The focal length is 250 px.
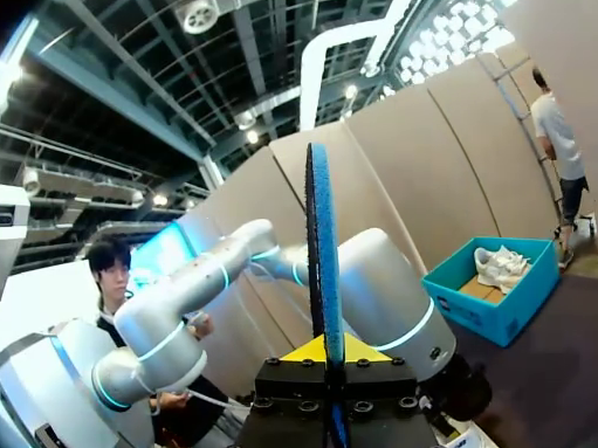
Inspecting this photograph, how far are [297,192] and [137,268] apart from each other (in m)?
1.47

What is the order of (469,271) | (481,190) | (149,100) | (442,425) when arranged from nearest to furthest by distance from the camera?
(442,425) → (469,271) → (481,190) → (149,100)

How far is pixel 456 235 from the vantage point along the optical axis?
1800mm

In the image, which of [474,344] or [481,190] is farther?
[481,190]

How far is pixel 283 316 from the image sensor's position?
6.446 ft

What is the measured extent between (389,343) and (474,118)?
84.08 inches

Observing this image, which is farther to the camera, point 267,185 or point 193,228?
point 193,228

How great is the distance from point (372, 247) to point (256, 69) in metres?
5.24

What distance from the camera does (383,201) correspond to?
193.3cm

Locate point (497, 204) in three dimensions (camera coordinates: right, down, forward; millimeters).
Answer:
(1692, -215, 1615)

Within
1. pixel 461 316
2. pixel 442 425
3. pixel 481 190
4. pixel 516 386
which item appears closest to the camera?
pixel 442 425

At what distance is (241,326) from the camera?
1985 millimetres

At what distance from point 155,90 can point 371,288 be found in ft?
15.67

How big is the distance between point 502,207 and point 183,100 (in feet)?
18.37

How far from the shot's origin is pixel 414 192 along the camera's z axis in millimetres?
1883

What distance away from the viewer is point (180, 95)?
4.08m

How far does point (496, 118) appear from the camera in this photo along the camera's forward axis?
1.43 m

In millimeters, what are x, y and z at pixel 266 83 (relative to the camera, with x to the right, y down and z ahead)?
(-860, -3240, 5026)

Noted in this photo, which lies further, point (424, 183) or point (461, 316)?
point (424, 183)

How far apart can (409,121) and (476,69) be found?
84.5 centimetres

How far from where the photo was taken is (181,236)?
1863 millimetres

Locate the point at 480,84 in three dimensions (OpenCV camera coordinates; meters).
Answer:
(1.450, -1.243, 1.414)

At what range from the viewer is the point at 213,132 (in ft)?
19.17
